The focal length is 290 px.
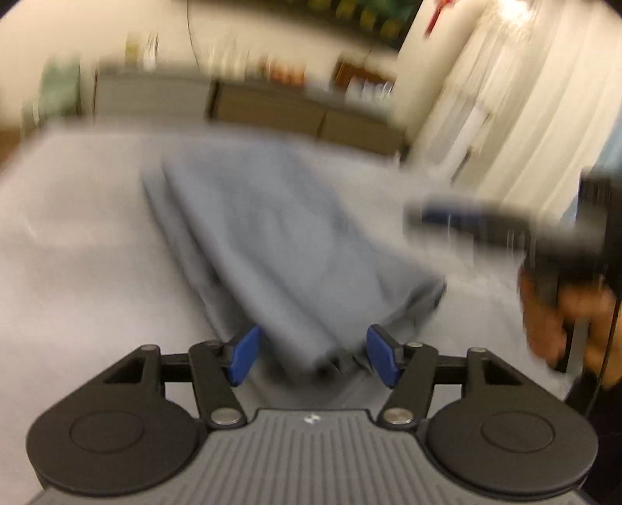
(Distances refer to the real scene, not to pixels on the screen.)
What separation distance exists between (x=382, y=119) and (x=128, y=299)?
5.615 ft

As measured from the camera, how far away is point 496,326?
1.212ft

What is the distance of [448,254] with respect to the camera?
0.47 m

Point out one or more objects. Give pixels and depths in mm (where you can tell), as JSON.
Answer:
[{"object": "bed", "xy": [69, 241], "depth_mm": 215}, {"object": "blue-grey garment", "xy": [272, 232]}]

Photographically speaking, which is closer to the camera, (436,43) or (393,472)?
(393,472)

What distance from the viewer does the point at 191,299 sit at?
23.1 centimetres

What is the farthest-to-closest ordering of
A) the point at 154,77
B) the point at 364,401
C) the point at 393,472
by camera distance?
the point at 154,77, the point at 364,401, the point at 393,472

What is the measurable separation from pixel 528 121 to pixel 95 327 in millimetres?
2280

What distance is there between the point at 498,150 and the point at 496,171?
164 mm

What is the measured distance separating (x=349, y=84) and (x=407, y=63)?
24.56 inches

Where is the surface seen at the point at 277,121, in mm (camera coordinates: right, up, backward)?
(-191, 731, -1373)

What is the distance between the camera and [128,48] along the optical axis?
993mm

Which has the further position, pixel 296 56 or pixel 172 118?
pixel 296 56

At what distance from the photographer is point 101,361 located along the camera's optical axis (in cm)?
16.2

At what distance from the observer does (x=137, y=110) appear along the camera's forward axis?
42.30 inches

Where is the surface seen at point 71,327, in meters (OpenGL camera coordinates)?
(-0.197, -0.053, -0.168)

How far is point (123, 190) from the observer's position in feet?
0.97

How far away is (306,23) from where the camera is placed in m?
1.29
